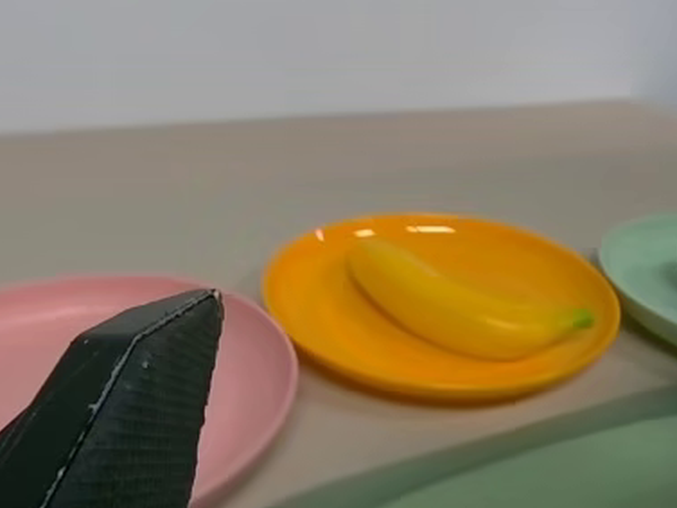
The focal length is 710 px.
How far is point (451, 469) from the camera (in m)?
0.280
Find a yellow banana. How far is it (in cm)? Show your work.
Position in the image: (478, 324)
Opposite edges: (448, 349), (470, 286)
Span in pixels = √((470 − 448)² + (349 − 286)²) = 67 px
True span ≈ 3.6 cm
Distance = focal length × true span / span in pixels = 710 × 3.6 / 67 = 38.1 cm
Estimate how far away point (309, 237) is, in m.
0.434
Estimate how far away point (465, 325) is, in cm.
35.5
